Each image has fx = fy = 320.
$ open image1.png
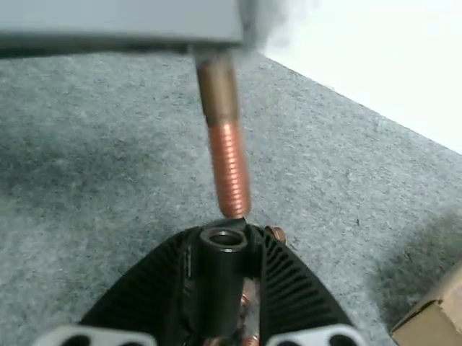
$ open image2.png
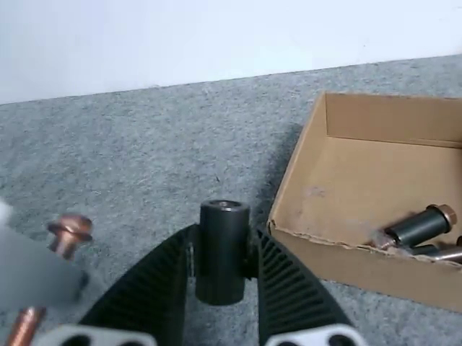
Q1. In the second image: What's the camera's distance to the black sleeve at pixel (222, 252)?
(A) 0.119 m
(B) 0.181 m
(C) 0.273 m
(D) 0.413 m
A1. (A) 0.119 m

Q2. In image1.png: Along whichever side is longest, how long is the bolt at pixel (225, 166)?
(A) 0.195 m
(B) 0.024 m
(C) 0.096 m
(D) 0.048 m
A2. (D) 0.048 m

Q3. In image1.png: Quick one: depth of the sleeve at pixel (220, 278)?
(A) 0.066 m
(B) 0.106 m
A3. (B) 0.106 m

